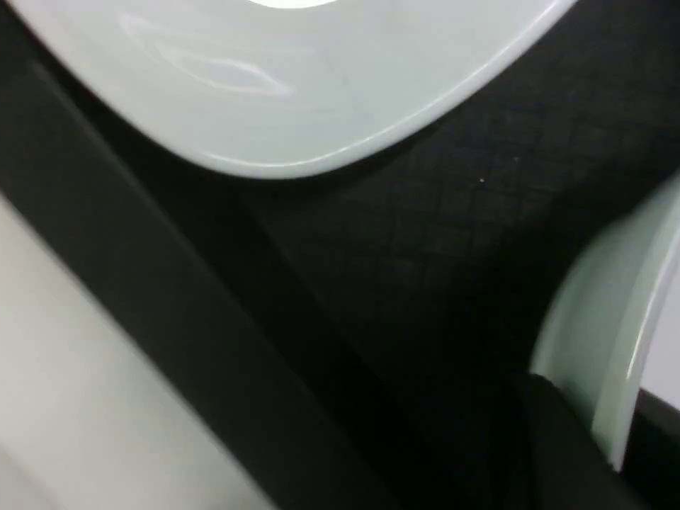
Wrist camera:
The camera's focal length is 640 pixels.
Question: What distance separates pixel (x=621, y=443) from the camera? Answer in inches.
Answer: Roughly 3.8 inches.

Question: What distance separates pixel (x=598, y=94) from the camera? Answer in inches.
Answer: Roughly 6.1 inches.

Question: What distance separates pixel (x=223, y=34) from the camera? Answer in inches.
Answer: Roughly 5.3 inches.

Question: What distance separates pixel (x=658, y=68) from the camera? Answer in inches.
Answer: Roughly 6.1 inches.

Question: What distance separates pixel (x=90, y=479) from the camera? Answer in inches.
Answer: Roughly 6.8 inches.

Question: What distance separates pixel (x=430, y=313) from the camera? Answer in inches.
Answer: Roughly 6.6 inches.

